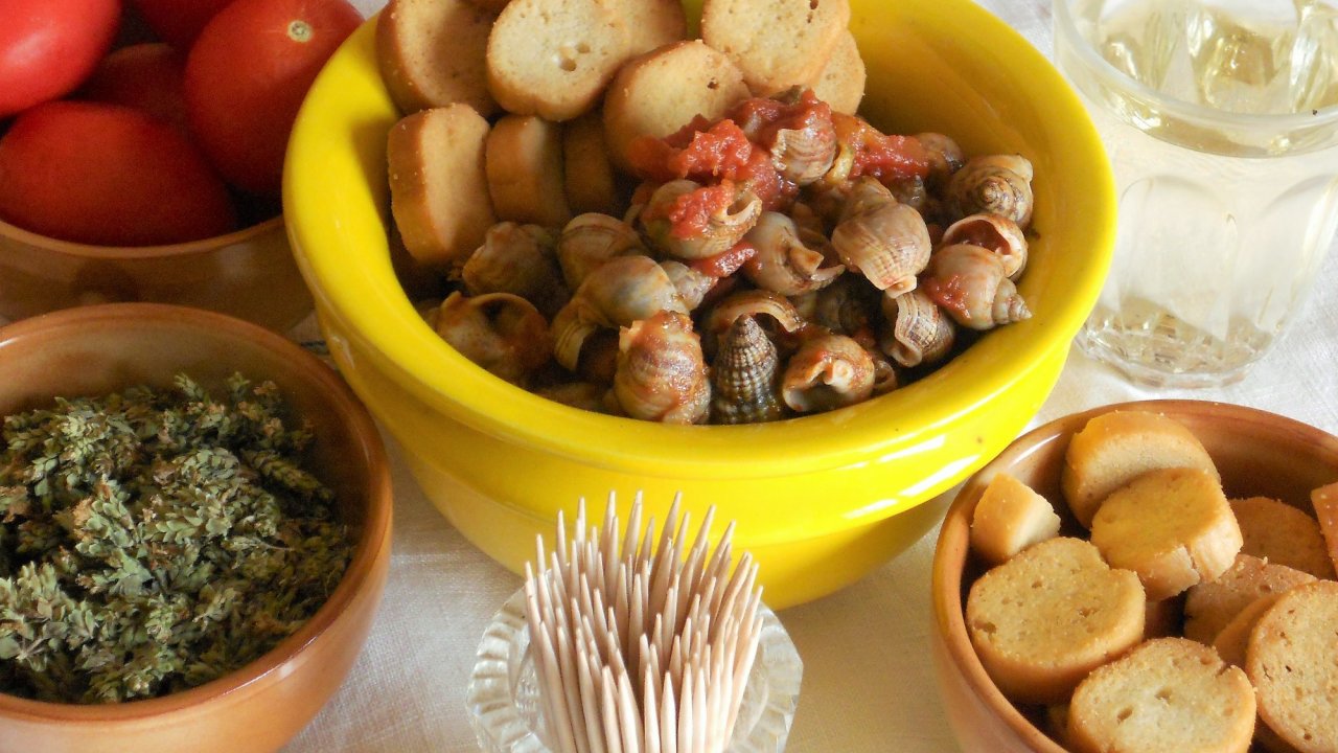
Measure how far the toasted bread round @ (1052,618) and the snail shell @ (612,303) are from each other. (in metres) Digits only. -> 0.112
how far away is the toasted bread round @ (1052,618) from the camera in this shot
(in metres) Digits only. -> 0.390
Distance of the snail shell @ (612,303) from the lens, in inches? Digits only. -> 15.9
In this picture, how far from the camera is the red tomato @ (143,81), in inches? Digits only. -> 19.7
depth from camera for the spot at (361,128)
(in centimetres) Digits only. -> 44.5
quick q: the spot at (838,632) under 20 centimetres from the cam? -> no
